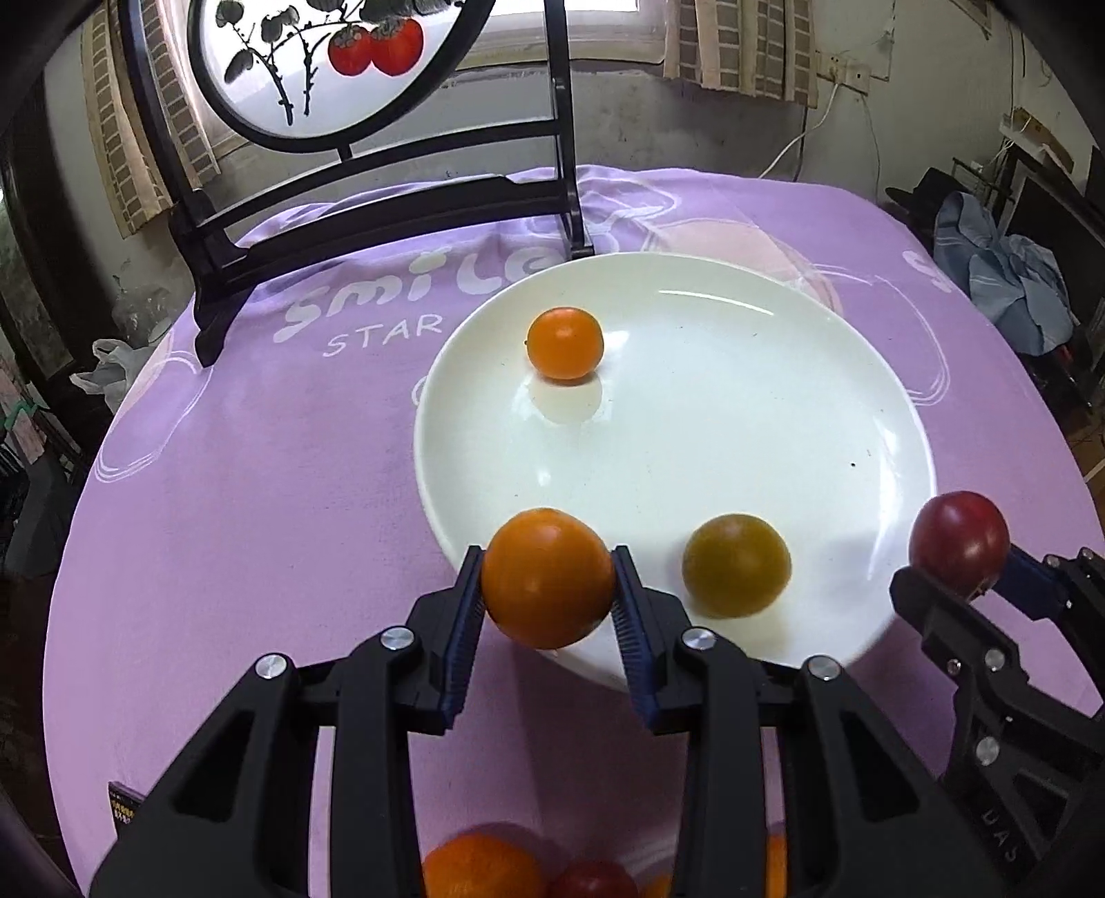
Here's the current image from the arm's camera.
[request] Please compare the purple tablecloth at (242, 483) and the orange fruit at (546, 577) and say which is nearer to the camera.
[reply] orange fruit
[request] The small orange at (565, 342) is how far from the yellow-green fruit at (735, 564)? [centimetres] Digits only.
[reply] 12.9
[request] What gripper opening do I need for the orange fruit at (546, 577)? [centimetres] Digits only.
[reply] 3.5
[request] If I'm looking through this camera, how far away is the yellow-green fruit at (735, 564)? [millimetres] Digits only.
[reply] 128
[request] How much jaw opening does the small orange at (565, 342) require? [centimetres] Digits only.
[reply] 4.0
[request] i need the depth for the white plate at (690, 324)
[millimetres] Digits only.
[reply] 238
